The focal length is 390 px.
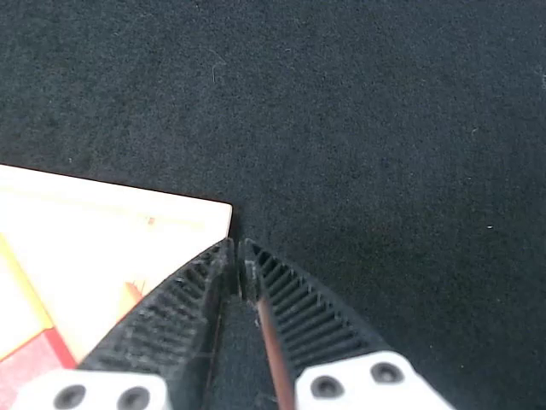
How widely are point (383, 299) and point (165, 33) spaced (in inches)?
6.39

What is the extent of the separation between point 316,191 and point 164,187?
0.068 m

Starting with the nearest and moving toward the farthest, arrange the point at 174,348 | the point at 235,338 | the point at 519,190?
the point at 174,348 < the point at 235,338 < the point at 519,190

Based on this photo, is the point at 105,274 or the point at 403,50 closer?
the point at 105,274

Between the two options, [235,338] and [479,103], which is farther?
[479,103]

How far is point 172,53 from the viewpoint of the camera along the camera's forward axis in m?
0.191

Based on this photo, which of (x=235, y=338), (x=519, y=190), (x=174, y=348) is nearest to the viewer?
(x=174, y=348)

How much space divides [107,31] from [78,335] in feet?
0.470

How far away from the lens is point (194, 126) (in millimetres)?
181

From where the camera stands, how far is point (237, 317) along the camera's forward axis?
162 mm

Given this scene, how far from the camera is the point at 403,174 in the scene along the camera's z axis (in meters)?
0.179

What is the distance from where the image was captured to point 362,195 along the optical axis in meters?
0.176

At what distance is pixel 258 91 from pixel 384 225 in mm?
86

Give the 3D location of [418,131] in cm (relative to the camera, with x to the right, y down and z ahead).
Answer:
(7.1, -3.2, 18.5)

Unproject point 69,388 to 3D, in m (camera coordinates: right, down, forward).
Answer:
(-0.037, 0.036, 0.073)

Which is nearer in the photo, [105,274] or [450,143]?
[105,274]

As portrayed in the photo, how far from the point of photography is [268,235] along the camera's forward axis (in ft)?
0.559

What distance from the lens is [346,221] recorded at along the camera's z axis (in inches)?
6.80

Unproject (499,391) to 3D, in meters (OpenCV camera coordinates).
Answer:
(0.095, 0.079, 0.158)

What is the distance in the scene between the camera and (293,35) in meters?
0.195

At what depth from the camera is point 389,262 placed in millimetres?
169

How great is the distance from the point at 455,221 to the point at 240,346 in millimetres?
109
